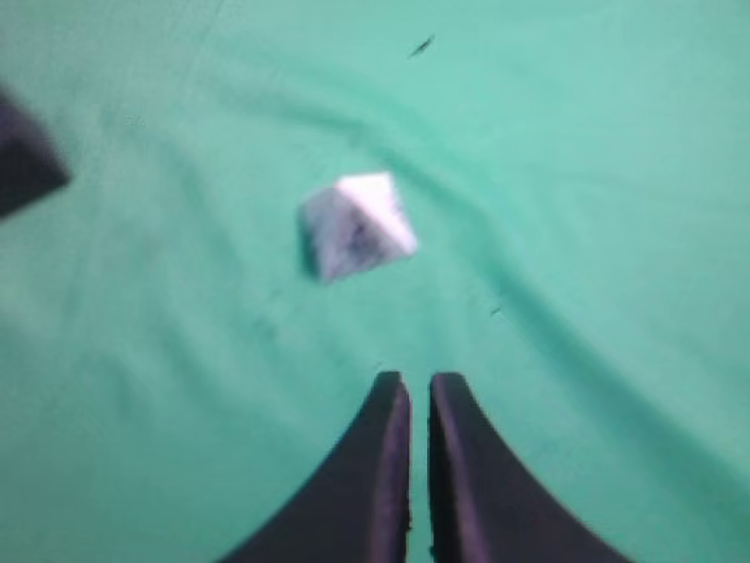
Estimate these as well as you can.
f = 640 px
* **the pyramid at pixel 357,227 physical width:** 6 cm
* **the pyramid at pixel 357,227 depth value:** 36 cm
